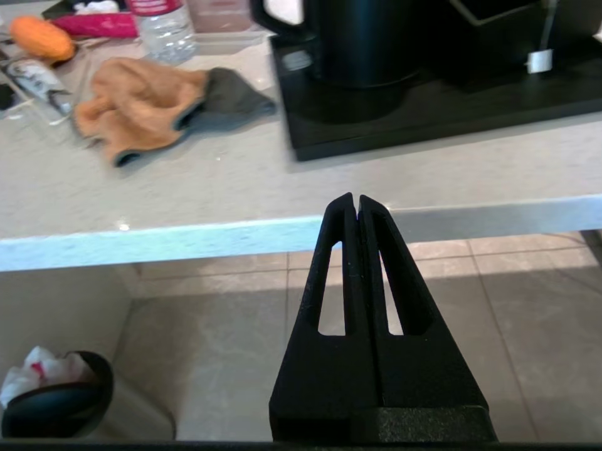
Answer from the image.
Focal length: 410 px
- The kettle near 357,44 or the spot at 172,203: which one is farther away from the camera?
- The kettle near 357,44
- I need to know which of the spot at 100,337 and the spot at 253,156 is farther from the camera.
- The spot at 100,337
- Tell me the distance between the kettle near 357,44 and the bench near 170,188.
- 9.0 inches
- Can you tell me whether the spot at 258,312 or the bench near 170,188 is closer to the camera?
- The bench near 170,188
- Depth of the spot at 568,39 from the viewer?
- 16.4 inches
- Quick one: depth of the spot at 340,68?
- 16.9 inches
- Say the depth of the spot at 244,160.
- 14.8 inches
- From the spot at 340,68, how far is the spot at 244,160?
- 5.9 inches
